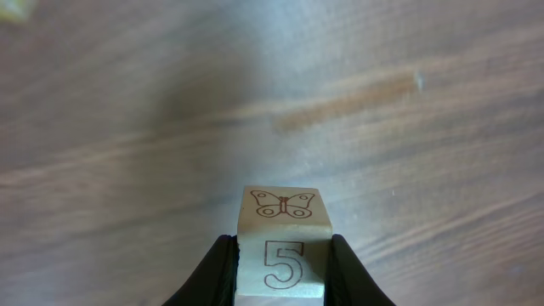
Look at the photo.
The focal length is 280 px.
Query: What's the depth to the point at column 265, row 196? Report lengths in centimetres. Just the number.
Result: 10.7
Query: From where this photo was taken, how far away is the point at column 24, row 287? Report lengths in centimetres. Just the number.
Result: 26.0
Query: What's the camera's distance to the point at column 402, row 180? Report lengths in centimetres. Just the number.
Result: 26.2
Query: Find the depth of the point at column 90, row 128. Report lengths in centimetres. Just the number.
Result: 21.9
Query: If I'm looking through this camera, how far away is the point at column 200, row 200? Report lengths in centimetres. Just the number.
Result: 24.8
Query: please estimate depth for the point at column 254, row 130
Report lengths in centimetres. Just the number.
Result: 23.2
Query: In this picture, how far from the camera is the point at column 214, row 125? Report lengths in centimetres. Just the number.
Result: 22.8
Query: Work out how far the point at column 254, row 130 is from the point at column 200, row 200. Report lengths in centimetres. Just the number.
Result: 8.1
